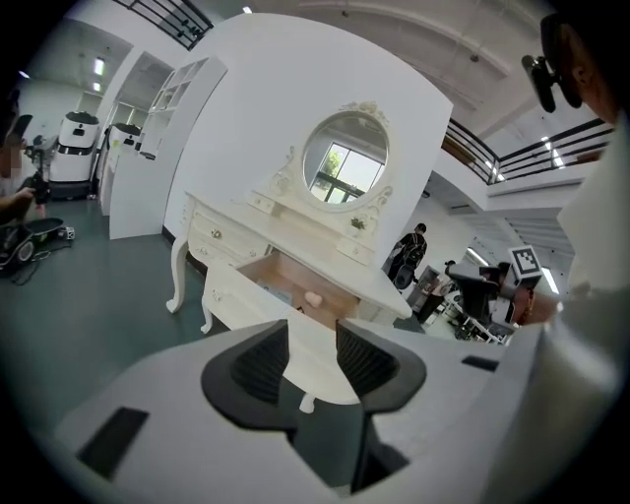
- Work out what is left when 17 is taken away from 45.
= Taking 17 away from 45 leaves 28.
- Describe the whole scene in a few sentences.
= A cream-coloured dressing table with an oval mirror stands against a white partition in a large indoor space, and one of its drawers is open with a few small items inside. Black gripper jaws reach in from the bottom of the view. People, machines and other equipment can be seen in the background on both sides.
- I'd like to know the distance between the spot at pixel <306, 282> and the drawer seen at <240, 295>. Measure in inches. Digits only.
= 10.8
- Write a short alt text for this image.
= A gripper faces an ornate white vanity with its drawer pulled open.
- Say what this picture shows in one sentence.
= It shows a wide-angle view past a black two-jawed gripper towards an ornate, pale vanity table with an open drawer and an oval mirror.
